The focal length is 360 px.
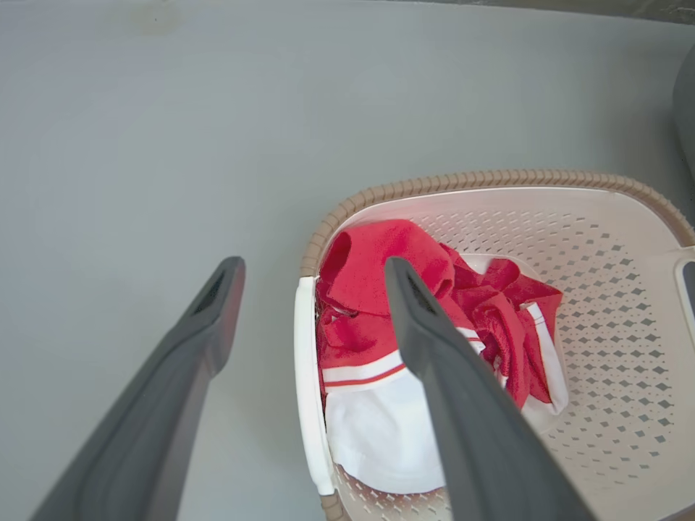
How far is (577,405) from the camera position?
0.33 m

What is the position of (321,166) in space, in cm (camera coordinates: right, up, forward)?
(-2.9, 10.6, 39.5)

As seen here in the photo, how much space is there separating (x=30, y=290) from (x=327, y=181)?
0.32 metres

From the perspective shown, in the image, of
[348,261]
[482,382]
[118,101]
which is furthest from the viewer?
[118,101]

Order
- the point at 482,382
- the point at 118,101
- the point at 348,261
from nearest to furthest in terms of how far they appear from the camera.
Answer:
the point at 482,382 < the point at 348,261 < the point at 118,101

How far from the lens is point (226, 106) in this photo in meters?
0.39

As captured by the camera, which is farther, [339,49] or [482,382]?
[339,49]

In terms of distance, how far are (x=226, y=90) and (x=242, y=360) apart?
307 mm

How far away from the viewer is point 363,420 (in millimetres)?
250

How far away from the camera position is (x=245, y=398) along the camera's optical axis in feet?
1.05

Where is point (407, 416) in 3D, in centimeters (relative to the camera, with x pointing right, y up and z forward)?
(4.1, -10.8, 25.5)

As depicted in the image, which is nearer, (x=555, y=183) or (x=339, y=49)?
(x=555, y=183)

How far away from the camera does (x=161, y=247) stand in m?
0.34

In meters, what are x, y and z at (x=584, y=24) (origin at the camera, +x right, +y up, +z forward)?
(0.348, 0.347, 0.535)

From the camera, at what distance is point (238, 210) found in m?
0.36

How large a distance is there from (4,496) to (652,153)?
79.8 cm

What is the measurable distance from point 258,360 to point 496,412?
0.967 feet

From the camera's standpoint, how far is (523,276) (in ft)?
1.20

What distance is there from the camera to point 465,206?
0.920ft

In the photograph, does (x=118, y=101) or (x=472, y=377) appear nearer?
(x=472, y=377)

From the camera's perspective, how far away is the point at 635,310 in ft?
0.98

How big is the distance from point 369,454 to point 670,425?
0.704 feet

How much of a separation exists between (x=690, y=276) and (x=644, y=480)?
0.14 metres
